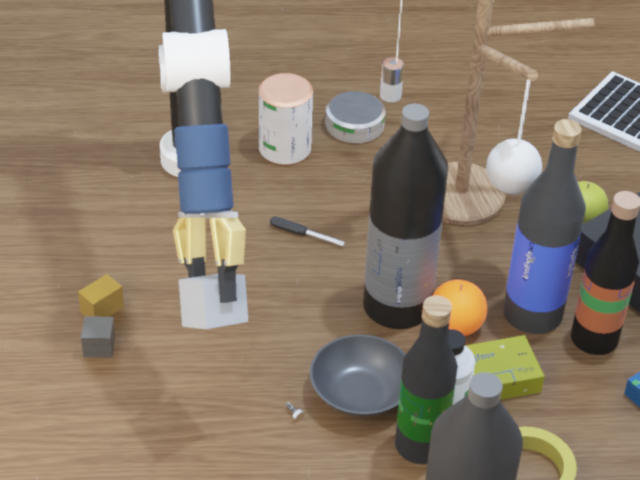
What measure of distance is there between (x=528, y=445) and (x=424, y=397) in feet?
0.564

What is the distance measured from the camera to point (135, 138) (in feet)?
6.699

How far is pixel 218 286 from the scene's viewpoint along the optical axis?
1539 millimetres

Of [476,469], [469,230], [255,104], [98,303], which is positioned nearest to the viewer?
[476,469]

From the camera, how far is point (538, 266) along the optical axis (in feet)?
5.609

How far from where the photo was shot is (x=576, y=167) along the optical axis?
2.023 meters

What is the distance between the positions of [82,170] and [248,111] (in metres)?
0.265

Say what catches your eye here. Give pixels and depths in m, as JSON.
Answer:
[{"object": "block", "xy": [101, 298], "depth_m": 1.759}, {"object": "box", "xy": [509, 365], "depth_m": 1.709}]

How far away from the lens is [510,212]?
1951 mm

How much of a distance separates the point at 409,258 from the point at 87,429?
42.7cm

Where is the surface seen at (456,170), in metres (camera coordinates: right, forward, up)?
(0.190, 1.990, 0.097)

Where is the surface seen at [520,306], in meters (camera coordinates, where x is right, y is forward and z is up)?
(0.247, 1.767, -0.082)

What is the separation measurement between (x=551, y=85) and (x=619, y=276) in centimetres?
56.0

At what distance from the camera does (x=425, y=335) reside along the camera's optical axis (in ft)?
4.971

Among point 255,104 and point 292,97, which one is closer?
point 292,97

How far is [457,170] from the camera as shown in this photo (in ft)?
6.354

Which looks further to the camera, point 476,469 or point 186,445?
point 186,445

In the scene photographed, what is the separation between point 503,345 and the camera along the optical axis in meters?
1.732
